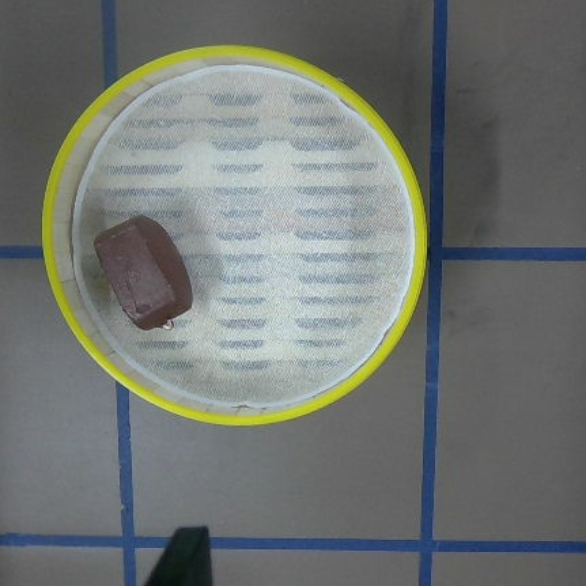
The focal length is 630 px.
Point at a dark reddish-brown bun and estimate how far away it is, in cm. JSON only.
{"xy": [143, 269], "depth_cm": 35.7}
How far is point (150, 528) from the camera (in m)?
0.514
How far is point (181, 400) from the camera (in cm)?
38.5
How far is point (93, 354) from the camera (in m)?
0.376
